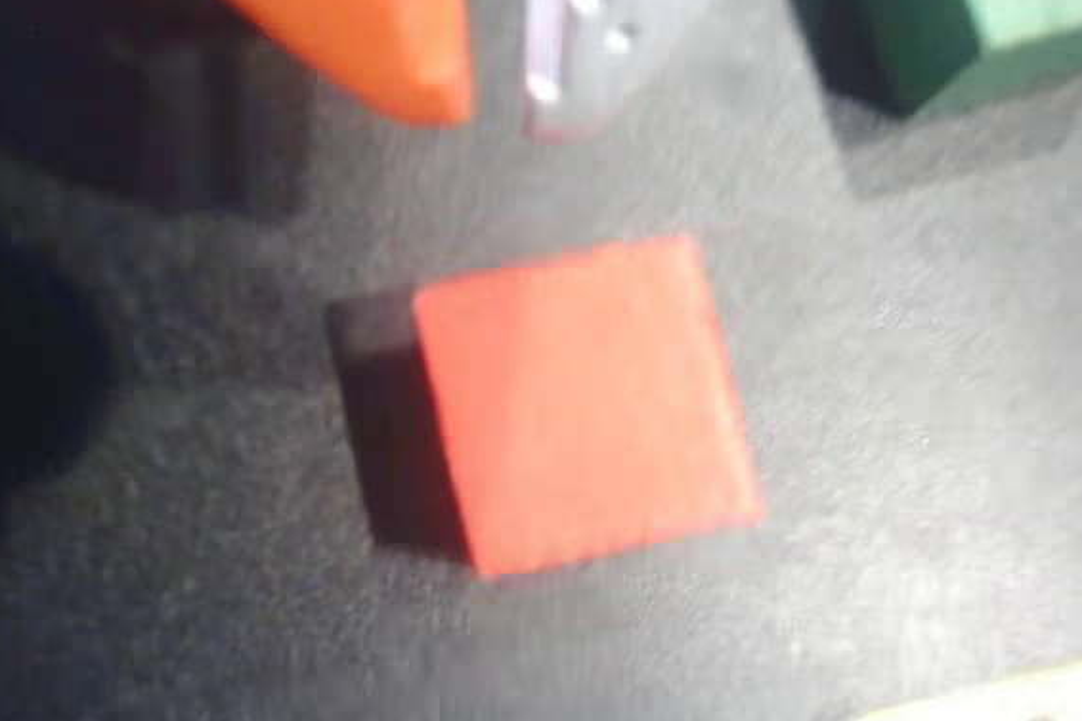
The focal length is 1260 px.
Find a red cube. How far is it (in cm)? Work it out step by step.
Pixel: (591, 417)
Edges: (556, 260), (619, 550)
Size in pixels = √((619 - 556)² + (550 - 260)²) = 297 px
True size ≈ 2.8 cm
Depth = focal length × true size / size in pixels = 1260 × 2.8 / 297 = 11.9 cm
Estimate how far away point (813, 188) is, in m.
0.151
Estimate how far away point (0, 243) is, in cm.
14.8
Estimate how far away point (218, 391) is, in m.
0.146
